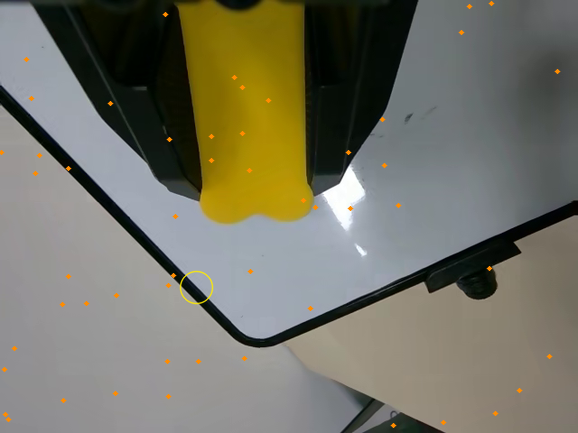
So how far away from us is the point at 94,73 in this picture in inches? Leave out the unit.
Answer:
2.4
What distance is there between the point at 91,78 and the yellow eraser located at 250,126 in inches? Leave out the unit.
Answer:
1.4
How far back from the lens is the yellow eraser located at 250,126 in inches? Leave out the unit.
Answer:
3.5
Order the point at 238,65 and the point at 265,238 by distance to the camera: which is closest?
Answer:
point at 238,65
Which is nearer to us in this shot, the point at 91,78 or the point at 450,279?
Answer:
point at 91,78
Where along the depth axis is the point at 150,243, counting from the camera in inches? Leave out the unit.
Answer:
4.7
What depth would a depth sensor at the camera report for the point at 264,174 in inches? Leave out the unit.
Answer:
3.7
